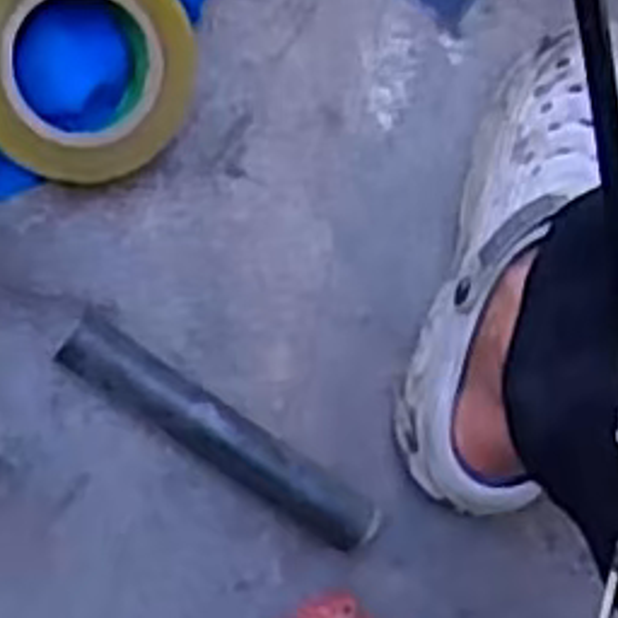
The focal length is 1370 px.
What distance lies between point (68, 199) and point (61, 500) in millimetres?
173

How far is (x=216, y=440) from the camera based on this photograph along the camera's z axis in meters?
0.760

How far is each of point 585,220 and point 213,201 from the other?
0.782 ft

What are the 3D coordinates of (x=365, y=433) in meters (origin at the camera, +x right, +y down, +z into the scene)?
(0.033, 0.073, 0.798)

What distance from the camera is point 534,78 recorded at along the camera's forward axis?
0.800 m

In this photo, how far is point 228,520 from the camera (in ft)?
2.559

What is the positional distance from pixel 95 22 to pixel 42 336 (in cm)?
17.5

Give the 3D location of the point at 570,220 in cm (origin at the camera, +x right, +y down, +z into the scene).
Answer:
(12.3, -4.1, 66.2)

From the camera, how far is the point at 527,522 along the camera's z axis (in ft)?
2.665

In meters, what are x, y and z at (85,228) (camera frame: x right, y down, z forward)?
(-0.128, -0.046, 0.785)

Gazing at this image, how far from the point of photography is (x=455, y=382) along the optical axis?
760 mm

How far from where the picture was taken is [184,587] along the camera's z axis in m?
0.775

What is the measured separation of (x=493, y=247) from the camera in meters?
0.743

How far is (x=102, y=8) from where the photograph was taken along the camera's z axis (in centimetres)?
75.4

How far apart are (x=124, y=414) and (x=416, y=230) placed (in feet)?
0.671

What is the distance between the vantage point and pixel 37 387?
76.8cm

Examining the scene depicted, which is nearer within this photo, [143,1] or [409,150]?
[143,1]

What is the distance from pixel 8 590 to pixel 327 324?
240 mm
